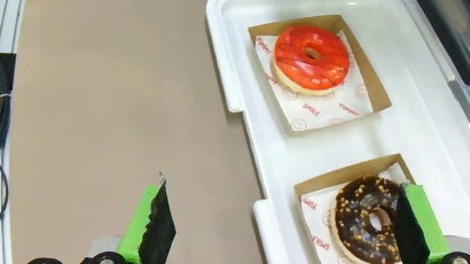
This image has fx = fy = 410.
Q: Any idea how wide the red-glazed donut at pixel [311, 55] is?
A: 3.4 inches
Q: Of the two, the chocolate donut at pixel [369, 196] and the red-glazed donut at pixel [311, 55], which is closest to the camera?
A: the chocolate donut
